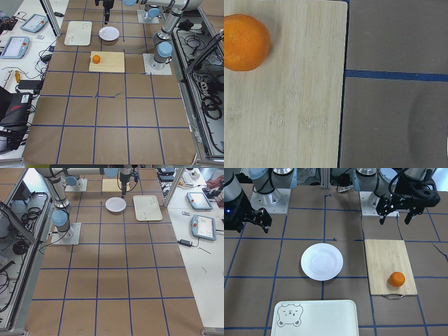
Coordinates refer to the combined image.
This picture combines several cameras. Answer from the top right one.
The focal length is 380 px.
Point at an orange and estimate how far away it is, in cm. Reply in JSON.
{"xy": [239, 42], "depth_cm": 44.2}
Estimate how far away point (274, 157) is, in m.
0.513
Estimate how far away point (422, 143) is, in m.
0.525
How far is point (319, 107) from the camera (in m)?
0.512
